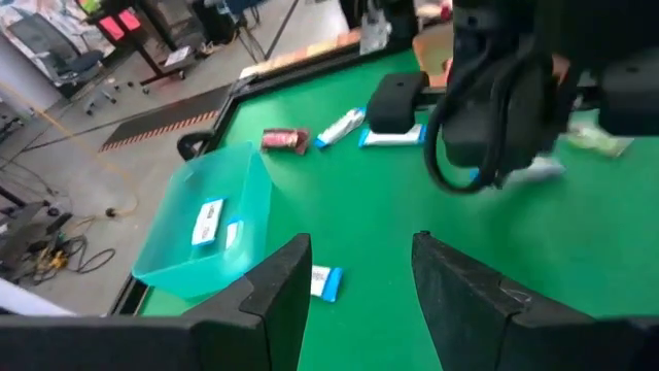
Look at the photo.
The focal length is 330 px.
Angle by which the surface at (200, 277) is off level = 85°
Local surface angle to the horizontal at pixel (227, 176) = 73°
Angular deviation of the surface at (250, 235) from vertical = 7°
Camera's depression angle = 42°
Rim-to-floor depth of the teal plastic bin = 0.06 meters
